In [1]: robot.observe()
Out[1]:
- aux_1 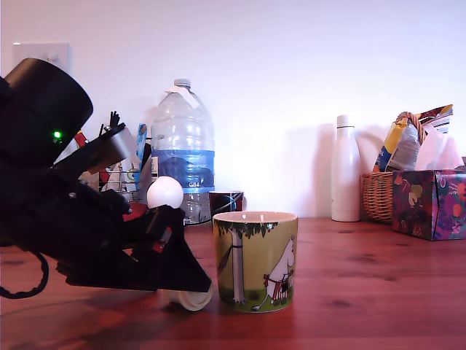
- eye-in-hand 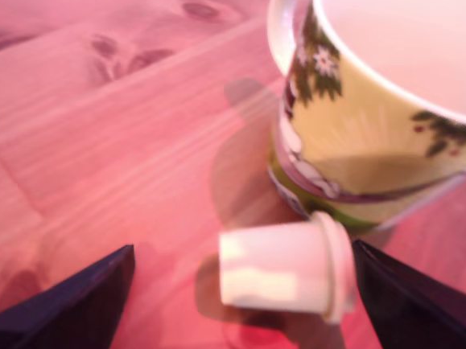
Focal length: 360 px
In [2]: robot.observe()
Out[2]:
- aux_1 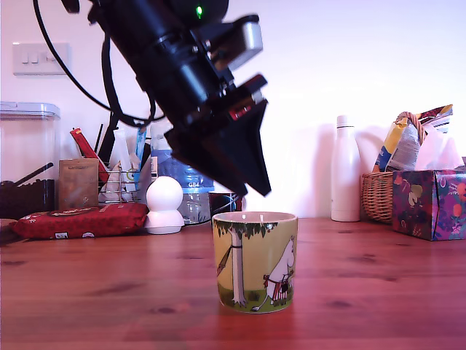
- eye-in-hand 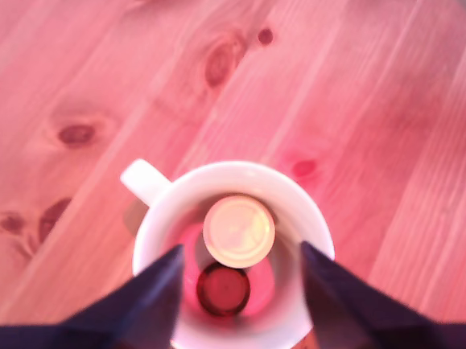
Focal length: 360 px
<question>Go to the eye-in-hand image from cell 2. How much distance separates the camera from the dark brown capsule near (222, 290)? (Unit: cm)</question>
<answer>17.9 centimeters</answer>
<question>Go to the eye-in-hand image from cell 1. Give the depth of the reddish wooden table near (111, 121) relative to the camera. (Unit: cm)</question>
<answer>16.9 centimeters</answer>
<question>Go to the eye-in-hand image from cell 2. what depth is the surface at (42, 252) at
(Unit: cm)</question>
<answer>22.2 centimeters</answer>
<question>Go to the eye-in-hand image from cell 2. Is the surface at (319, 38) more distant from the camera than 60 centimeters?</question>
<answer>No</answer>
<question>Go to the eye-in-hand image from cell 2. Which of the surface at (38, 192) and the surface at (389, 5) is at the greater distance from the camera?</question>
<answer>The surface at (389, 5)</answer>
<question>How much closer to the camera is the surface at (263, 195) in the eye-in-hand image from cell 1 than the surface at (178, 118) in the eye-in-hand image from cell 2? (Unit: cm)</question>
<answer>8.4 centimeters</answer>
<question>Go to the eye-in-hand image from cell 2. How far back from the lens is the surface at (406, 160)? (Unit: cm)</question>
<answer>24.8 centimeters</answer>
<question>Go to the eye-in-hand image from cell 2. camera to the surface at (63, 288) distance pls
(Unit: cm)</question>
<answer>21.7 centimeters</answer>
